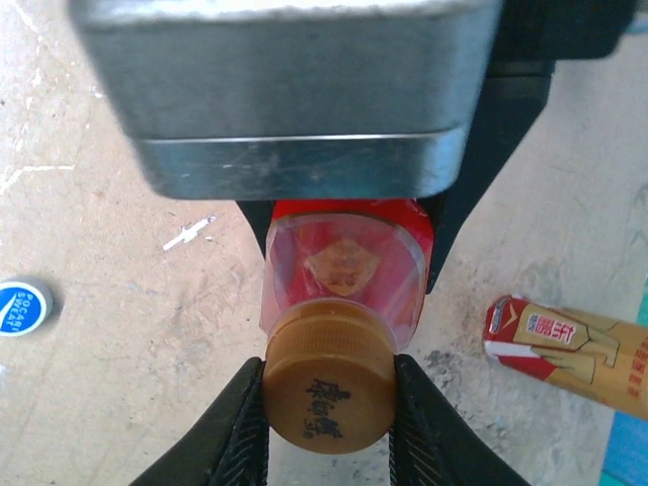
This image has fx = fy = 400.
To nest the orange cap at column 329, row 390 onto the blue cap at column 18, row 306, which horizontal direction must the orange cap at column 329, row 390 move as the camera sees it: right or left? left
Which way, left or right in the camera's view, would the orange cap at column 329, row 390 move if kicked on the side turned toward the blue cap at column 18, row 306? right
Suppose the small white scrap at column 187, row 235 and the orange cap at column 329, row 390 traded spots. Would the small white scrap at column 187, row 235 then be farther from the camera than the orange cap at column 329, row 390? no
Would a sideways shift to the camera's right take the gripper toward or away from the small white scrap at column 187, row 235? away from
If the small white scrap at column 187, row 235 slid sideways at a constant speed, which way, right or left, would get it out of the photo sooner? left
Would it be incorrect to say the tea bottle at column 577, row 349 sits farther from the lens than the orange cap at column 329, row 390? no
